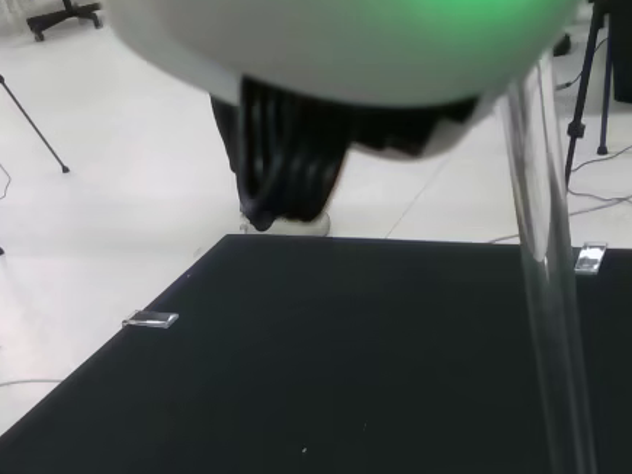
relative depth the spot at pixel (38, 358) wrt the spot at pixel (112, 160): -123 centimeters
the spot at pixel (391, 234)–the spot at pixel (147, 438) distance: 185 centimeters
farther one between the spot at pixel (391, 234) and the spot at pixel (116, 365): the spot at pixel (391, 234)
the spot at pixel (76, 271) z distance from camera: 265 centimeters
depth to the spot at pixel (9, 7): 655 centimeters
